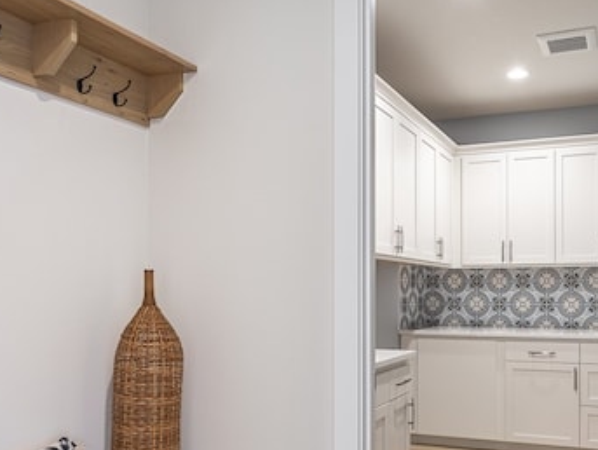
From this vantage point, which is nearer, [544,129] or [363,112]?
[363,112]

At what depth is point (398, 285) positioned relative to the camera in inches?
209

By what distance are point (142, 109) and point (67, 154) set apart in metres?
0.39

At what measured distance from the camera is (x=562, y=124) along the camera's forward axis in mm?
5379

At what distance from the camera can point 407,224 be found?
4.12 metres

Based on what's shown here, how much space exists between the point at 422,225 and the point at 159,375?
2.74m

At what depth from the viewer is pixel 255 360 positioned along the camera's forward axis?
2.18m

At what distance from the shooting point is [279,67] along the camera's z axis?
2.23 meters

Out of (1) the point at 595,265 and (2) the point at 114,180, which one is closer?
(2) the point at 114,180

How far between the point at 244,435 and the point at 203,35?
1365 mm

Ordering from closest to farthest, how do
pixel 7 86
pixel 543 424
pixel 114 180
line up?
pixel 7 86 < pixel 114 180 < pixel 543 424

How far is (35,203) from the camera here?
199 cm

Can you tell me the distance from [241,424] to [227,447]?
0.10m

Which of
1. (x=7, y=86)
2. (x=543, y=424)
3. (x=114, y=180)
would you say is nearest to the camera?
(x=7, y=86)

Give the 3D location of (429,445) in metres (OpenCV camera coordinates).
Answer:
(1.02, 1.72, 5.02)

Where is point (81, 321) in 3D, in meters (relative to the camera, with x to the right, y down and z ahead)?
(-0.68, 0.31, 2.12)

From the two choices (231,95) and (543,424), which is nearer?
(231,95)

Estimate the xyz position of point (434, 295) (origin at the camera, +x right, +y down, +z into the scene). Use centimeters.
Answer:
(121, 63, 581)

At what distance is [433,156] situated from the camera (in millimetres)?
4724

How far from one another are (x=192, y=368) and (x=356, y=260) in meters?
0.71

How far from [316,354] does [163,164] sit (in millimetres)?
880

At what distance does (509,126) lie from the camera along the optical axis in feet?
18.2

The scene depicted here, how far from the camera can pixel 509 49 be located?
13.4ft
